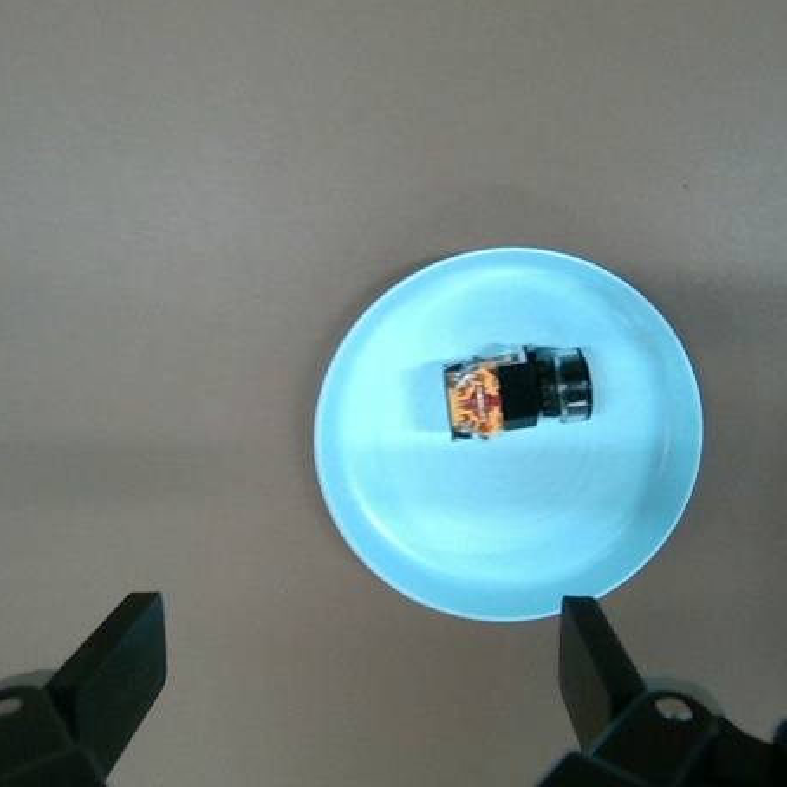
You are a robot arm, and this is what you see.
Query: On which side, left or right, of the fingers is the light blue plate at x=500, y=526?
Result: right
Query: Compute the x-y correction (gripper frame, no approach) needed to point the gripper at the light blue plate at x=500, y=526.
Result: right: 5.9 cm; down: 3.0 cm
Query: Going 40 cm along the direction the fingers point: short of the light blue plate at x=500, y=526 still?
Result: no
